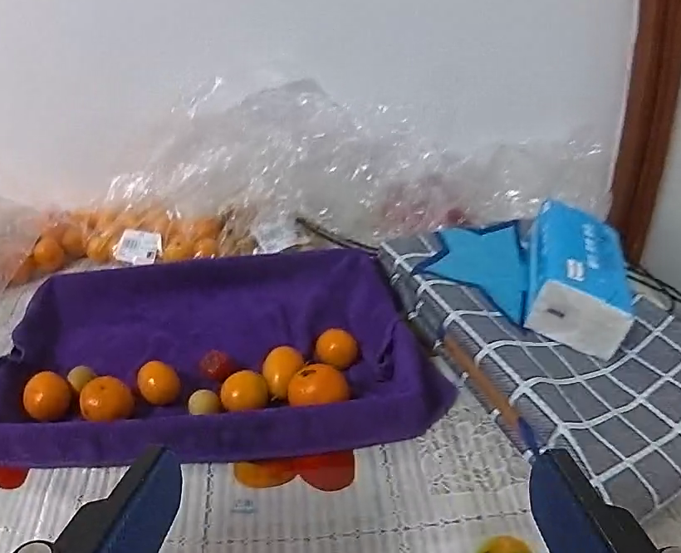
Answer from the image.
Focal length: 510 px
the spot at <213, 144> depth value - 22.9 inches
the spot at <654, 406> depth from viewpoint - 13.5 inches
the spot at <5, 422> observed depth - 12.3 inches
the spot at <564, 326> depth (from camera) - 15.7 inches
real distance the spot at <5, 422> to the spot at <289, 224> - 13.6 inches
deeper object, the spot at <360, 418> vs the spot at <130, 129> - the spot at <130, 129>
straight-line distance the spot at <564, 326> to the spot at <654, 406> - 4.1 inches
